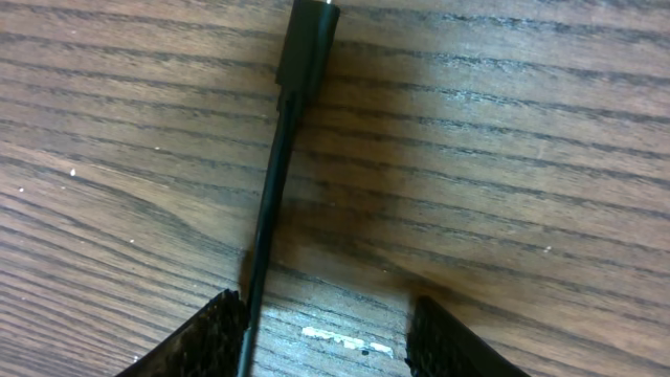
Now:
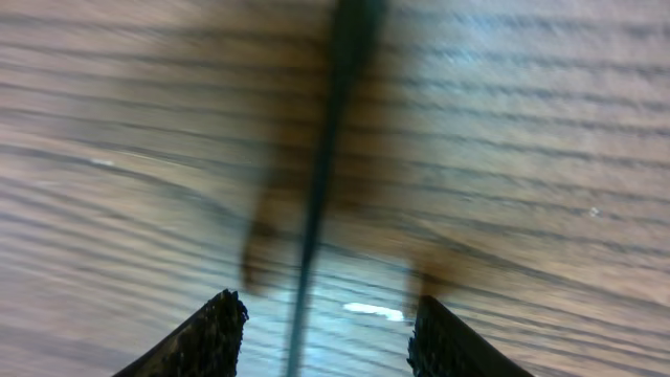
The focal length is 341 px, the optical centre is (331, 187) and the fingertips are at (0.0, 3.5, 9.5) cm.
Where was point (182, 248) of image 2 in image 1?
[145, 261]
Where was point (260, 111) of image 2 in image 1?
[226, 132]
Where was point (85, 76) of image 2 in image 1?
[56, 90]
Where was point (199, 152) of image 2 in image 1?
[163, 168]
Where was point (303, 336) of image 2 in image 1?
[254, 355]
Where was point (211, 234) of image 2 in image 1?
[173, 248]
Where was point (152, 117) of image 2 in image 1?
[119, 132]
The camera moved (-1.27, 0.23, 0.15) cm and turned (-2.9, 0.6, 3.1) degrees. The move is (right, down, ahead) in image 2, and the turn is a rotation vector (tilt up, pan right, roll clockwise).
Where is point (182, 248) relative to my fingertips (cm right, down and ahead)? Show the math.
Match in image 1: (145, 261)
Lens distortion: small
With the camera's turn undone = (145, 261) rotated by (2.9, -0.6, -3.1) degrees = (146, 253)
Disparity in x = 146 - 182 = -36 px
Pixels from centre = 146 - 331 = -185 px
Depth = (focal length * move right - pixels from centre * move ahead) / disparity = (341 * (-1.27) - (-185) * 0.15) / (-36) = (-433.07 - (-27.75)) / (-36) = -405.32 / (-36) = 11.3 cm
Right of the camera = (x - centre x) * depth / focal length = (182 - 331) * 11.3 / 341 = -4.9 cm
Down from the camera = (y - centre y) * depth / focal length = (248 - 187) * 11.3 / 341 = 2.0 cm
From the fingertips = (right, down, depth) - fingertips = (-4.9, 2.0, 11.3) - (0.0, 3.5, 9.5) = (-4.9, -1.5, 1.8) cm
Is that point where the fingertips would close? no
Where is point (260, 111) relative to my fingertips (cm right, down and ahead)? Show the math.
Match in image 1: (226, 132)
Lens distortion: small
With the camera's turn undone = (226, 132) rotated by (2.9, -0.6, -3.1) degrees = (218, 120)
Disparity in x = 218 - 260 = -42 px
Pixels from centre = 218 - 331 = -113 px
Depth = (focal length * move right - pixels from centre * move ahead) / disparity = (341 * (-1.27) - (-113) * 0.15) / (-42) = (-433.07 - (-16.95)) / (-42) = -416.12 / (-42) = 9.9 cm
Right of the camera = (x - centre x) * depth / focal length = (260 - 331) * 9.9 / 341 = -2.1 cm
Down from the camera = (y - centre y) * depth / focal length = (111 - 187) * 9.9 / 341 = -2.2 cm
From the fingertips = (right, down, depth) - fingertips = (-2.1, -2.2, 9.9) - (0.0, 3.5, 9.5) = (-2.1, -5.7, 0.4) cm
Is that point where the fingertips would close? no
